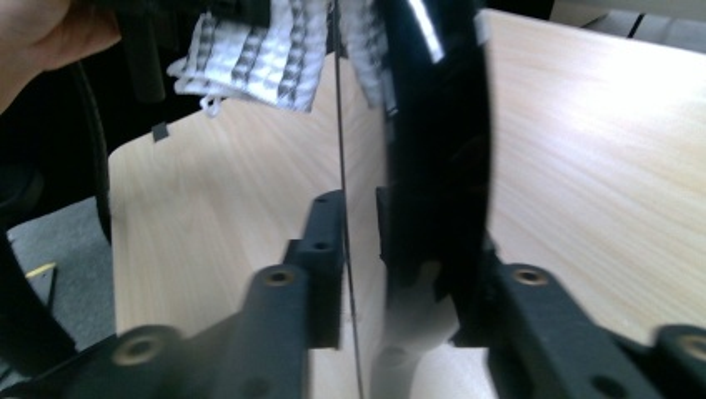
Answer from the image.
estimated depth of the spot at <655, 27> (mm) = 1645
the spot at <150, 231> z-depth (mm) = 348
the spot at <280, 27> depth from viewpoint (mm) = 238
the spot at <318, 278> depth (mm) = 77
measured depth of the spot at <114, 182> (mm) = 429
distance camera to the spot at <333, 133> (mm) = 407
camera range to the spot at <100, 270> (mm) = 1325
